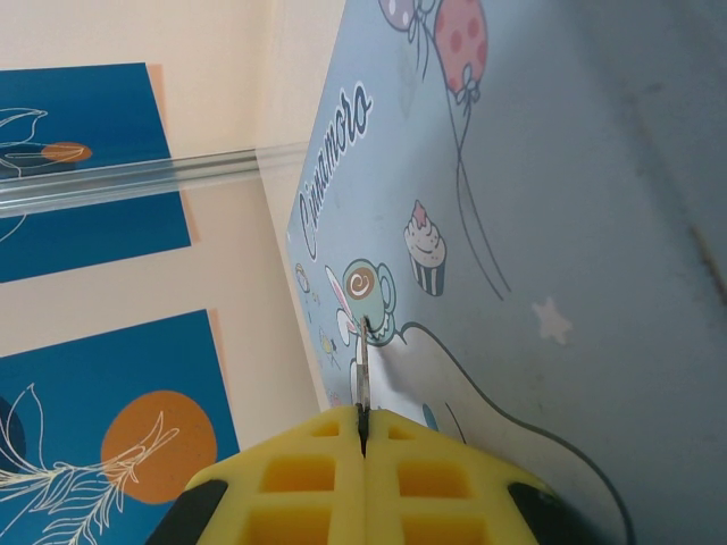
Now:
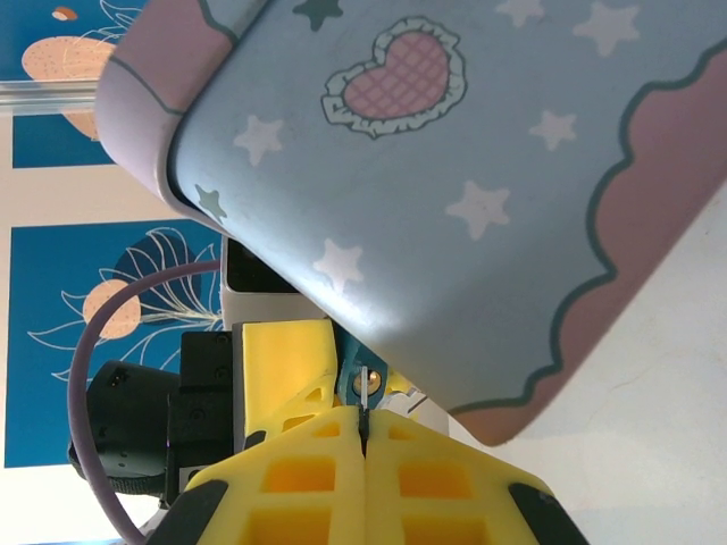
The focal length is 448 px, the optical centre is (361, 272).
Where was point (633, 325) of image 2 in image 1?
hidden
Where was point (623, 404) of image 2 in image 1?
out of view
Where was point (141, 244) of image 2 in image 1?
out of view
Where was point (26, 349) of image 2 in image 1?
out of view
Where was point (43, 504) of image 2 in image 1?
out of view
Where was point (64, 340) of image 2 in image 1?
out of view
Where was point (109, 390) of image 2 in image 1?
out of view
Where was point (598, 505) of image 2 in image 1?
out of view
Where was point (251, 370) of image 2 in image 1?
out of view
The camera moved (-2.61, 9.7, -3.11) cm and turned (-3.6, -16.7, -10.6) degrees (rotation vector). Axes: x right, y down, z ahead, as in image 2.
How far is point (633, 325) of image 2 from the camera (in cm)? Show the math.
In image 1: hidden, so can't triangulate
Depth by eye ≈ 22.5 cm
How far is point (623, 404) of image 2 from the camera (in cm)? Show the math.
In image 1: out of view, so can't triangulate
Depth by eye ≈ 23.7 cm
